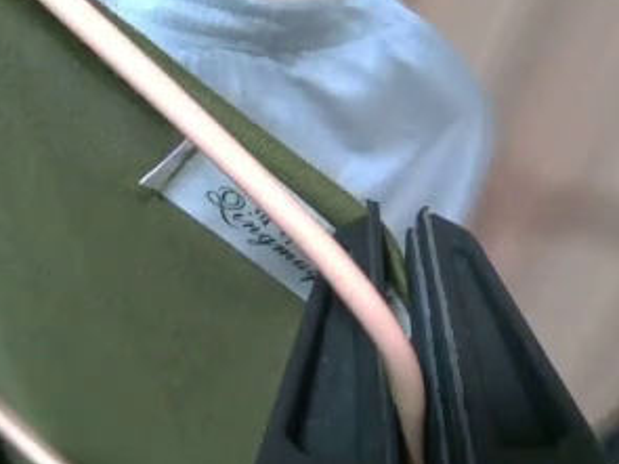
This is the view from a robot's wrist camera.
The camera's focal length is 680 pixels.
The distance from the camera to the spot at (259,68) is 46 centimetres.
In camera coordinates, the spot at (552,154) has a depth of 74 centimetres.
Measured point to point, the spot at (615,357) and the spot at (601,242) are 16 centimetres apart.
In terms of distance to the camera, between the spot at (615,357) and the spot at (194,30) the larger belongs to the spot at (615,357).
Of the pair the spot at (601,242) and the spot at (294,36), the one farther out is the spot at (601,242).
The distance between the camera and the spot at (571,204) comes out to 76 centimetres.
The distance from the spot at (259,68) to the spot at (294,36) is 3 centimetres.
